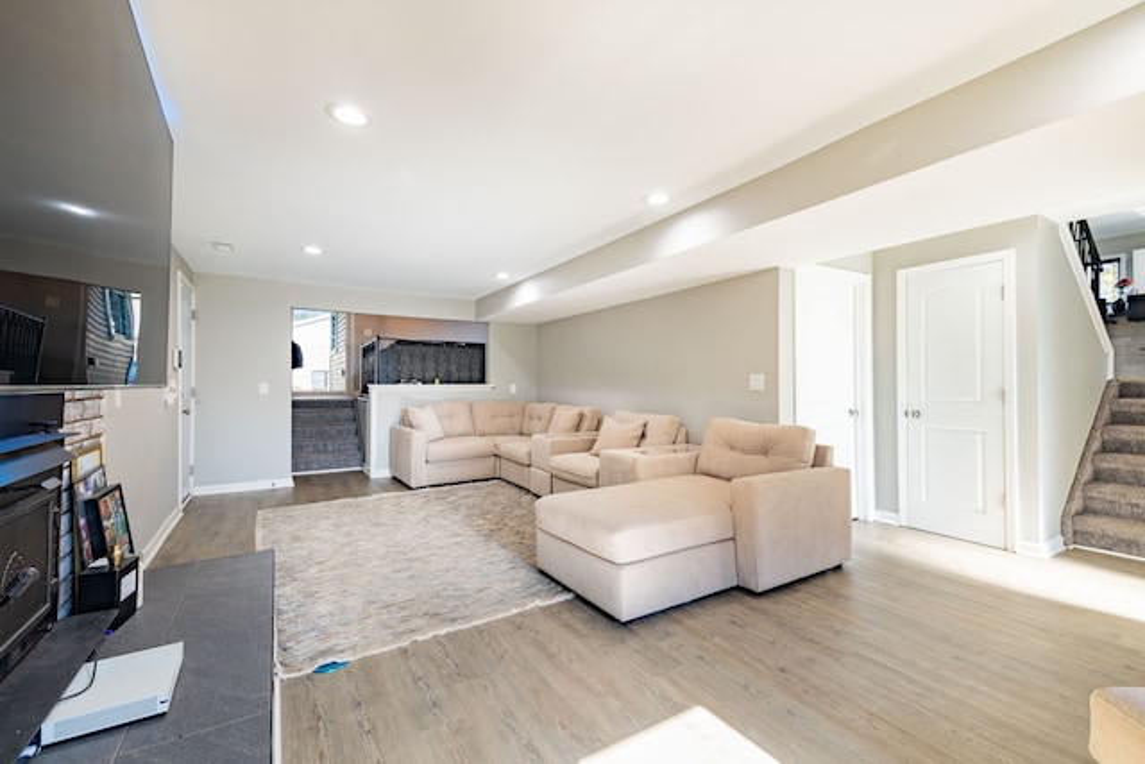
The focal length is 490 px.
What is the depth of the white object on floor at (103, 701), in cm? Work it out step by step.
Opposite edges: (40, 745), (183, 644)
Physical span ≈ 37.9 cm
Span in pixels = √((183 - 40)² + (745 - 644)²) = 175 px
Distance = focal length · physical span / span in pixels = 490 · 37.9 / 175 = 106.1 cm
